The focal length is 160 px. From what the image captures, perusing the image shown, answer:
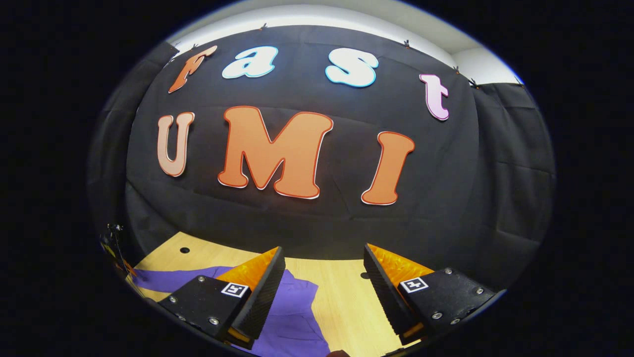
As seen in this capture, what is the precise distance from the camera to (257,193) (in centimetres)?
50.6

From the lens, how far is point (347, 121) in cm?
44.8

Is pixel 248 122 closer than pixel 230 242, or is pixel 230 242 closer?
pixel 248 122

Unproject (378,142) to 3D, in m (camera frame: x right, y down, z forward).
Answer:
(0.197, -0.152, 0.478)

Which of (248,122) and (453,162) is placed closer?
(248,122)

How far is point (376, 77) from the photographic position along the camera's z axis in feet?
1.322

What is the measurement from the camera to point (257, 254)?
25.09 inches

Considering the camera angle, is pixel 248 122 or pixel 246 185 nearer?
pixel 248 122

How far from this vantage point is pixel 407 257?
2.291ft

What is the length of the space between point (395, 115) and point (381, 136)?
0.355 ft

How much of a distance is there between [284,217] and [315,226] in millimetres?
124

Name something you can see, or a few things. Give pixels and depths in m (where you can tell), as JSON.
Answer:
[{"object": "wooden table", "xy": [342, 302], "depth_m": 0.405}, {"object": "black cloth wall", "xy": [297, 223], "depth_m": 0.568}, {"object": "purple garment", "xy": [292, 310]}]

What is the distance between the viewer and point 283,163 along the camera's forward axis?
47.0 cm

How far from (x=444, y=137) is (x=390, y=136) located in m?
0.300

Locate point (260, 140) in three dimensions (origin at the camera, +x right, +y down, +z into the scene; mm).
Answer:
(-174, -146, 439)

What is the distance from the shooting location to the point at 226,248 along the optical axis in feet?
2.034

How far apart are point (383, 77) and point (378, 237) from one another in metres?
0.735

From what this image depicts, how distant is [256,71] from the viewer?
382 millimetres
